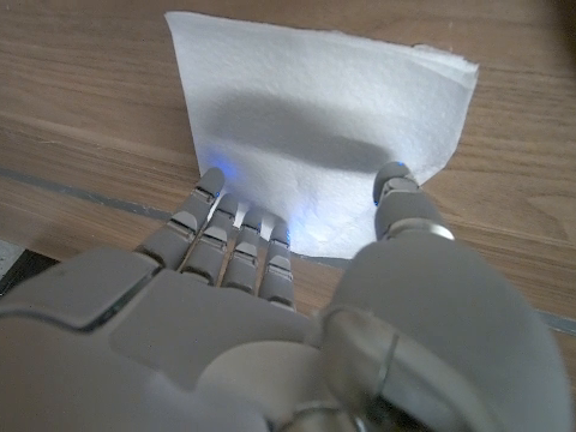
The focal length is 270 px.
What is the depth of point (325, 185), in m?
0.171
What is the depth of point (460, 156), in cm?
13.5
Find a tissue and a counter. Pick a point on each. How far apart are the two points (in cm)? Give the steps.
Tissue: pixel (322, 133), depth ≈ 14.7 cm
Counter: pixel (17, 96), depth ≈ 21.2 cm
Offset in the image plane ≈ 23.2 cm
Depth offset = 21.2 - 14.7 = 6.5 cm
Total distance = sqrt(offset in the image plane^2 + depth offset^2) = sqrt(23.2^2 + 6.5^2) = 24.1 cm
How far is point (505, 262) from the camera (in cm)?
17.5
